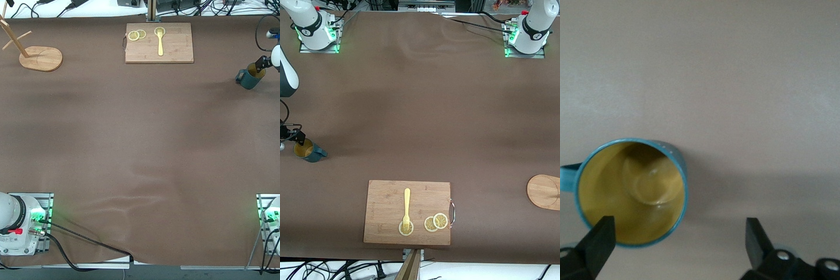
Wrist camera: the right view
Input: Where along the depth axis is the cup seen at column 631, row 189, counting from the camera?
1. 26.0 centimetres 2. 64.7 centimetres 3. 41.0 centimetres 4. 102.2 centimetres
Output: 1
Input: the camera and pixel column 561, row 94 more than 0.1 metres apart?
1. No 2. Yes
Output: 2
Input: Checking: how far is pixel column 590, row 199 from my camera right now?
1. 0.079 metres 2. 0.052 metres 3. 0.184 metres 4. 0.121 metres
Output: 3
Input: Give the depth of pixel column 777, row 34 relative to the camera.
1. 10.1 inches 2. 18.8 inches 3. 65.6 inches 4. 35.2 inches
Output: 1
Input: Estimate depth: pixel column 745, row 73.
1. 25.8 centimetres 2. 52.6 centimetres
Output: 1
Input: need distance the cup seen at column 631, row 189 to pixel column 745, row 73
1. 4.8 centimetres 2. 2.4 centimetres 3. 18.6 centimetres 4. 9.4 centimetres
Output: 3
